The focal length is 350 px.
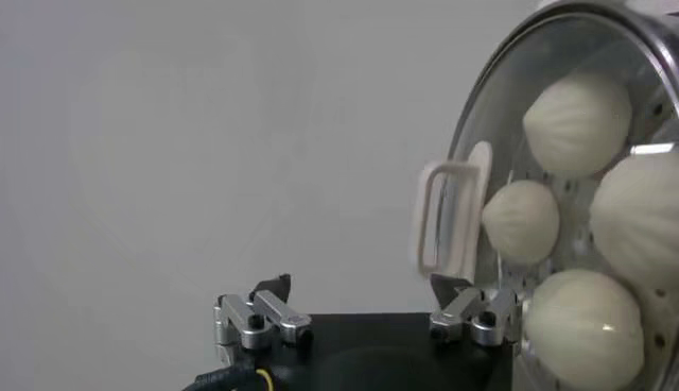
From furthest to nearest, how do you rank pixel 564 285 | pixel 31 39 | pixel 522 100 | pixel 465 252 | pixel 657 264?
pixel 31 39 > pixel 465 252 > pixel 522 100 > pixel 564 285 > pixel 657 264

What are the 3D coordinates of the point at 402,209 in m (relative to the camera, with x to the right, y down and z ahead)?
(0.095, 0.017, 0.557)

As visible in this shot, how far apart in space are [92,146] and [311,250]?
14.74 inches

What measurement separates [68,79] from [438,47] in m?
0.570

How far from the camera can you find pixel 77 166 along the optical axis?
0.535m

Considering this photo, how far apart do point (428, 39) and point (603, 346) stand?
1.561 ft

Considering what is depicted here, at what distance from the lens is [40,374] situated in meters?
0.555

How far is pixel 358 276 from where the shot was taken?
56.1 centimetres

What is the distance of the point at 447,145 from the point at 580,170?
0.304 m

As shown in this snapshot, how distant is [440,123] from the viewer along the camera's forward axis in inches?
21.63

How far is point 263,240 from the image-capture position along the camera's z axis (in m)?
0.552

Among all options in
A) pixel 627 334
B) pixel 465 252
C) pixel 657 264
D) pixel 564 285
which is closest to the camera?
pixel 657 264

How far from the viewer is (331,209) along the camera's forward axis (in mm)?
553

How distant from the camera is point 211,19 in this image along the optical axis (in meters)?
0.527

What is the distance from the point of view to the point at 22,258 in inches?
21.35

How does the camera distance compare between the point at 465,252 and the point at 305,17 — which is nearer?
the point at 465,252

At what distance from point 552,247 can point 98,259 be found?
2.035 ft

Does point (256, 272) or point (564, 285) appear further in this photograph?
point (256, 272)

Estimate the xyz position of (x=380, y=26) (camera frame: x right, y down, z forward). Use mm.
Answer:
(58, -267, 537)

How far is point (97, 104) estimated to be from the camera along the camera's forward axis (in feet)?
1.736

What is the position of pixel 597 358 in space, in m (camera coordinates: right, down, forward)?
(0.150, 0.094, 0.203)

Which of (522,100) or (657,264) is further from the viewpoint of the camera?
(522,100)

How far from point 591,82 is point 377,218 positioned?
358mm
